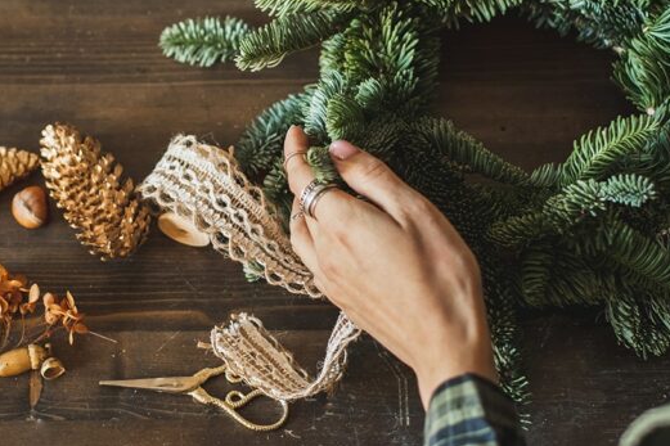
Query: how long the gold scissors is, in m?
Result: 0.106
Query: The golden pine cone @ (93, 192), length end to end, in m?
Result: 0.088
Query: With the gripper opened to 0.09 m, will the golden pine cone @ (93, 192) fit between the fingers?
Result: Yes.
